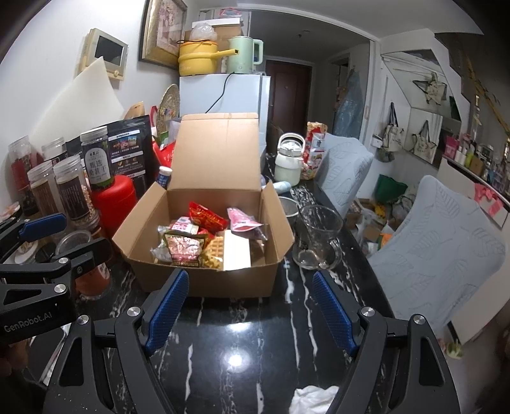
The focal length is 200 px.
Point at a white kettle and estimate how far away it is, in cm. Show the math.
Location: (291, 144)
Endpoints: (276, 157), (303, 160)
Size in pixels = √((303 - 276)² + (160 - 157)²) = 27 px
Real size ≈ 9.5 cm
Depth = focal length × real size / size in pixels = 200 × 9.5 / 27 = 70.4 cm
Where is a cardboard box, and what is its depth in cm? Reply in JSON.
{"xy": [216, 163], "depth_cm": 47.2}
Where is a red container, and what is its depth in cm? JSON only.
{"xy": [115, 202], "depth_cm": 31.3}
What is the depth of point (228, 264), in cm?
30.0
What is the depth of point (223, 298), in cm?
31.5
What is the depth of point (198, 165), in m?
0.47
